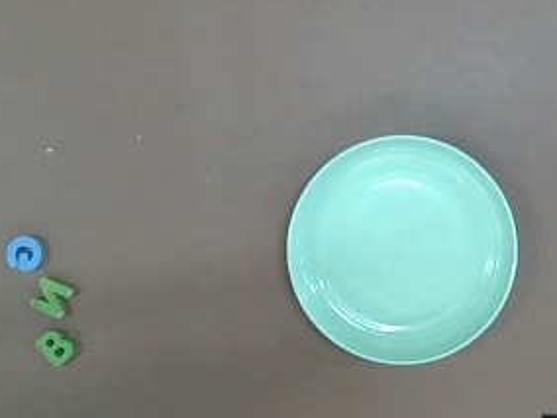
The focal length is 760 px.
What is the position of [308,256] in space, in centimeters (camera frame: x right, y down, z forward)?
(2.8, 4.1, 67.2)

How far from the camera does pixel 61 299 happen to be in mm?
710

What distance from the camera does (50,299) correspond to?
0.708 meters

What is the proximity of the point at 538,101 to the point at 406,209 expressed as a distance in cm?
15.1

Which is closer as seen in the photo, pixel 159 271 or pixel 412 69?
pixel 412 69

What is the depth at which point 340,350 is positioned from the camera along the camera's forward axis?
2.252 feet

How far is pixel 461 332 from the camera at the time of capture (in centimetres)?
65.2

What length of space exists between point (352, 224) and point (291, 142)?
9.1cm

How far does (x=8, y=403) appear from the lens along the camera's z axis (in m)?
0.728

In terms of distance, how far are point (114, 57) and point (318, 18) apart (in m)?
0.185

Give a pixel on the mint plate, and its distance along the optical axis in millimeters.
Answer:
(403, 246), 668 millimeters

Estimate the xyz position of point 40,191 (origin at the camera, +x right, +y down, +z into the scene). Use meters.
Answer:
(-0.211, -0.017, 0.707)

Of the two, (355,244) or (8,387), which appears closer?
(355,244)

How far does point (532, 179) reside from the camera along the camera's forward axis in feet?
2.137

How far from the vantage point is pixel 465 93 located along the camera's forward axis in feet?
2.142

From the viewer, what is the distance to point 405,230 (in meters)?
0.667

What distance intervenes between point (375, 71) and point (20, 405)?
0.438 meters

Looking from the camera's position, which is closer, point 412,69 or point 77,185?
point 412,69
